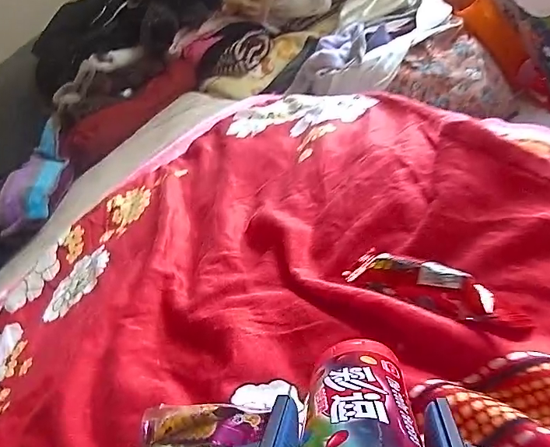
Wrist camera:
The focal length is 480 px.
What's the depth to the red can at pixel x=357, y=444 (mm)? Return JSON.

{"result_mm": 92}

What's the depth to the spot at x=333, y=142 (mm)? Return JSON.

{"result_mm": 400}

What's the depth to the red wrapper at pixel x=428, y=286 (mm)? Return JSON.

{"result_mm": 219}

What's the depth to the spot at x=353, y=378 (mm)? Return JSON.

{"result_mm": 122}

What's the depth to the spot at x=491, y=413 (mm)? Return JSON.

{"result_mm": 149}

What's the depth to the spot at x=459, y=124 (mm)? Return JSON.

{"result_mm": 280}

